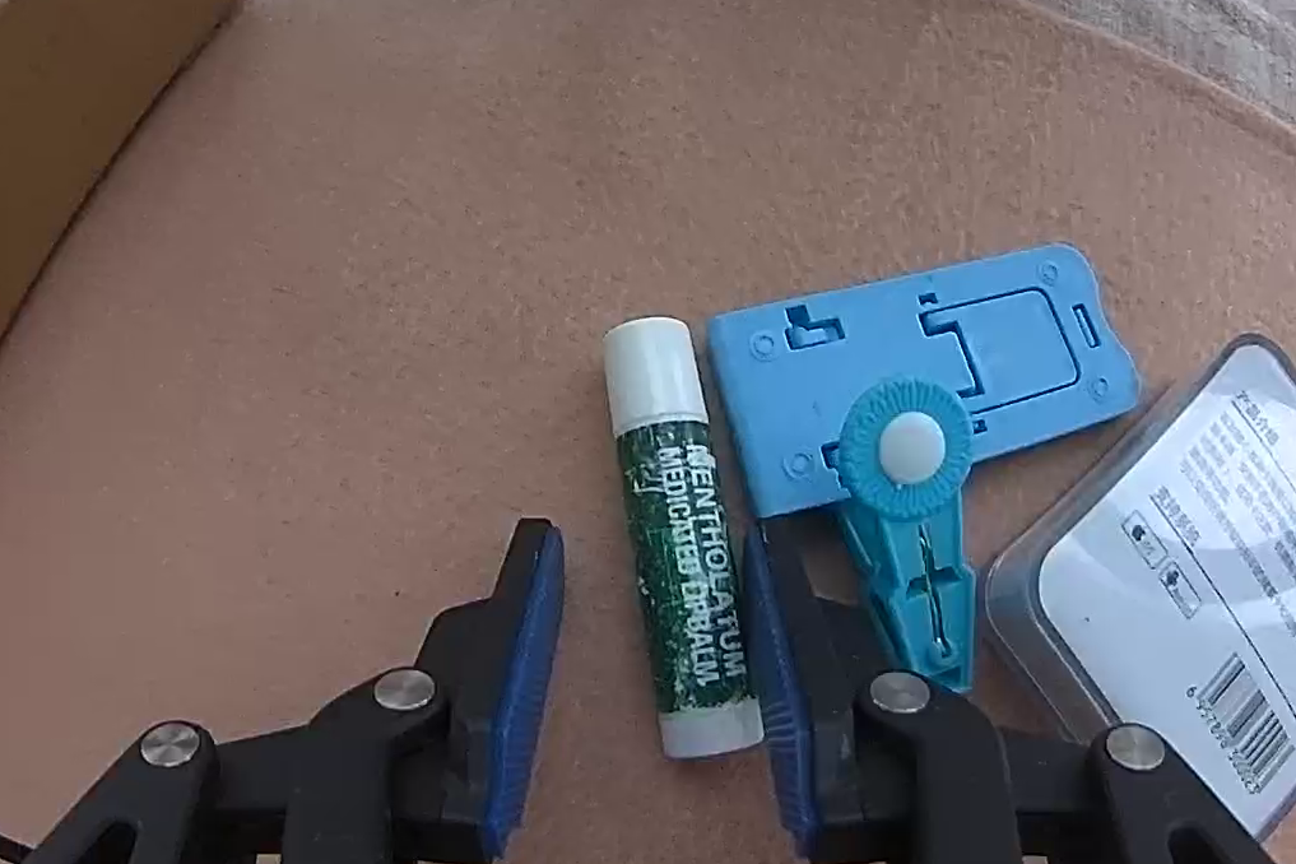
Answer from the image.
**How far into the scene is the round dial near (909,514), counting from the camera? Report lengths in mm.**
105mm

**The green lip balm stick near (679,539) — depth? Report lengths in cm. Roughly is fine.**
11cm

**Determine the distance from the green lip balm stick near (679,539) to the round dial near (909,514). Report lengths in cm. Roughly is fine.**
3cm

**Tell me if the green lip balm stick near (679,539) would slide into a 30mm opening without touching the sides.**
yes

